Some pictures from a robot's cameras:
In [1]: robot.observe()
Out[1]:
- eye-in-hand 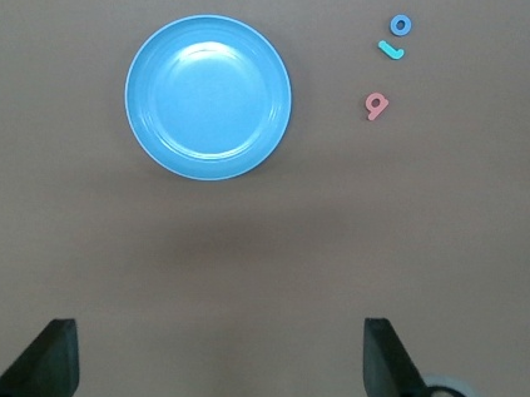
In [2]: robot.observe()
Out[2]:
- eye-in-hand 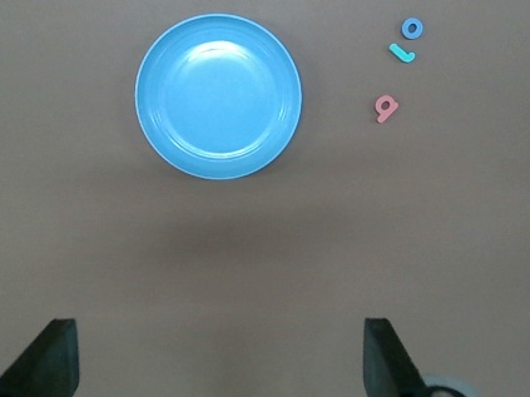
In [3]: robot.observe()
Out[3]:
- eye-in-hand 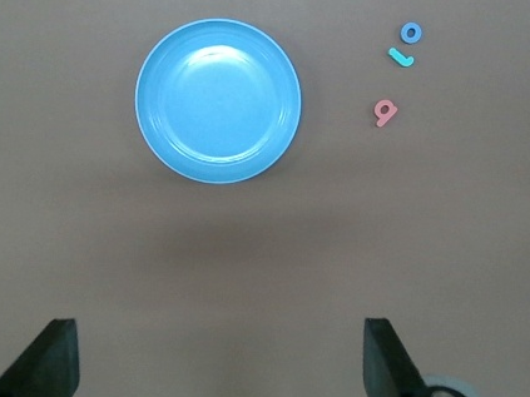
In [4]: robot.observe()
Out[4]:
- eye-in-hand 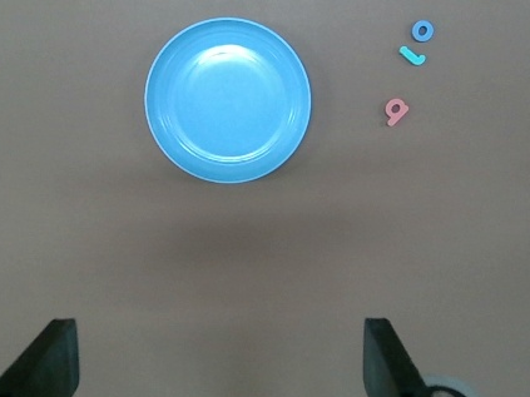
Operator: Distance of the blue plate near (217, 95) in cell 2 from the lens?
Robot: It's 597 mm away.
